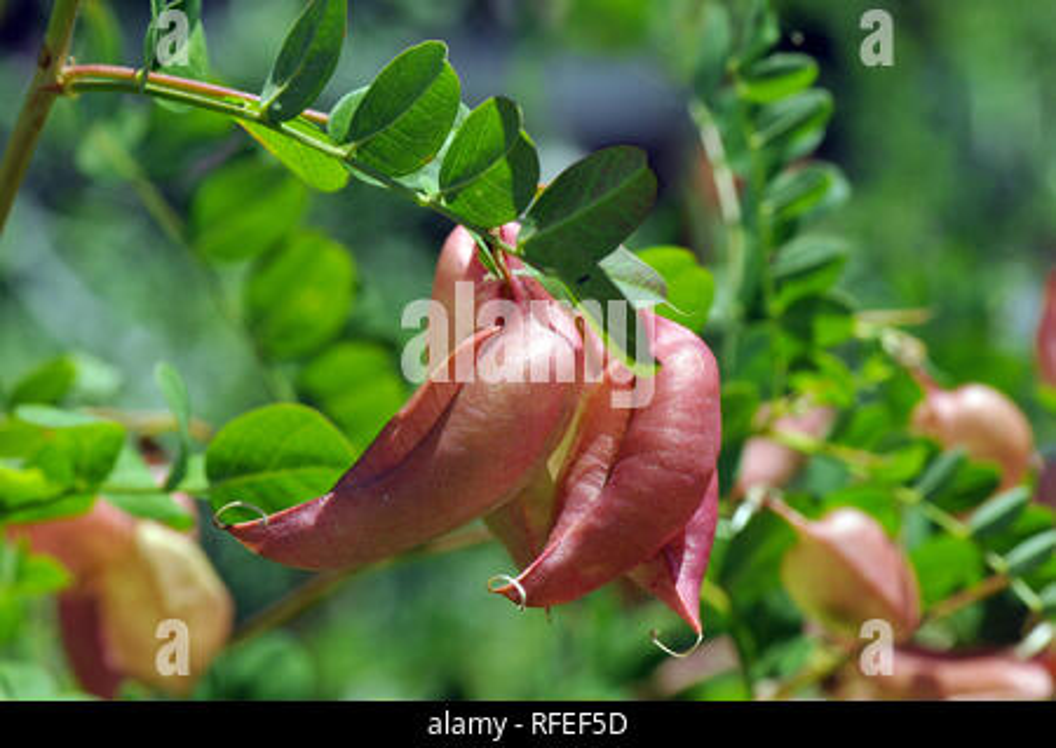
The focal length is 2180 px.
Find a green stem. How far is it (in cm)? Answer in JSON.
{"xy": [245, 113], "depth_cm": 28.3}
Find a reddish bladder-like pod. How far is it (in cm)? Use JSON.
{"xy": [435, 456], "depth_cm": 27.0}
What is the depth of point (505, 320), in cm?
27.8
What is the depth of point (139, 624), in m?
0.410
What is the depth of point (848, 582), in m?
0.379
